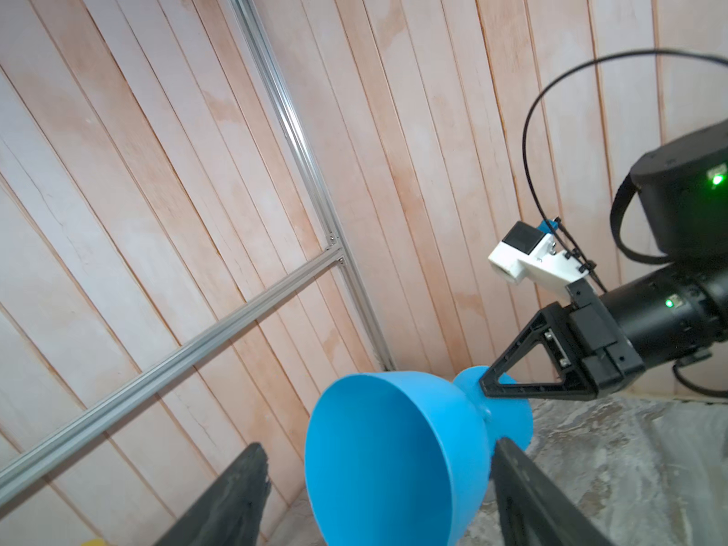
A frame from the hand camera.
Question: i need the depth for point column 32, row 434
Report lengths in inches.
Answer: Around 16.3 in.

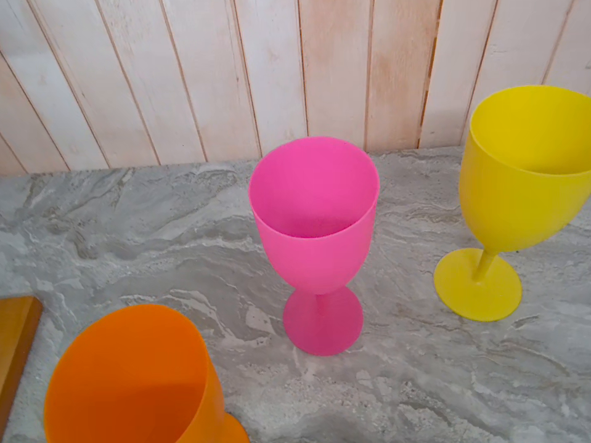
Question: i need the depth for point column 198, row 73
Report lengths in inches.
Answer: Around 19.2 in.

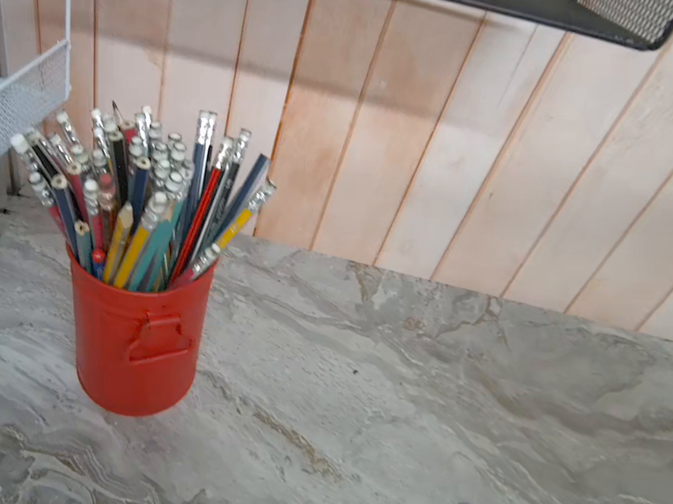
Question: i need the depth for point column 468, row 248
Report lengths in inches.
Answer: Around 22.0 in.

